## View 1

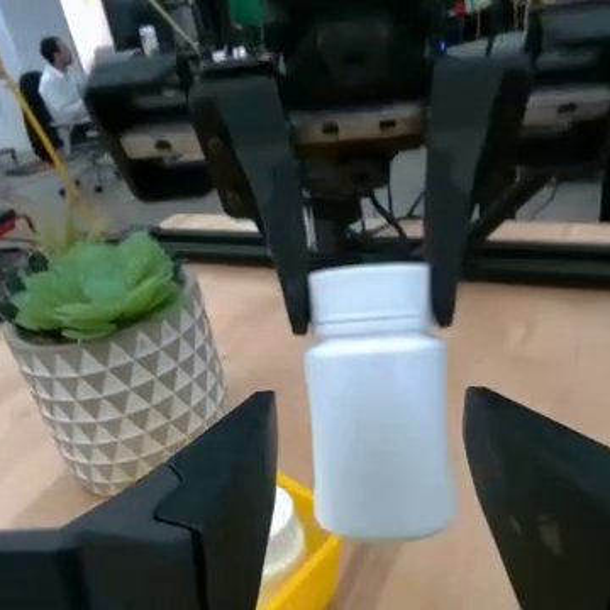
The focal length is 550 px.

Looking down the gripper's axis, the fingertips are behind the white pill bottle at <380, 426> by 0.024 m.
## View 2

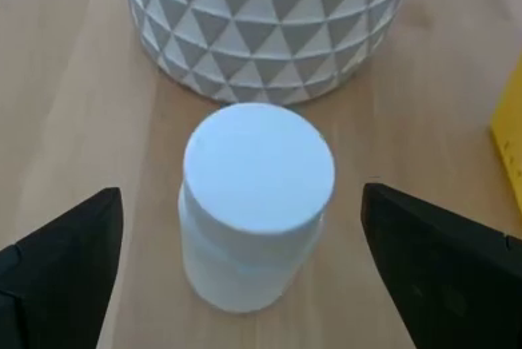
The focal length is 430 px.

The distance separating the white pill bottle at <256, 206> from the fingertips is 0.014 m.
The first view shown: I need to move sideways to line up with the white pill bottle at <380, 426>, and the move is 0.006 m right.
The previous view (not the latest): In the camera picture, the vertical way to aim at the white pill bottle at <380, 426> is down.
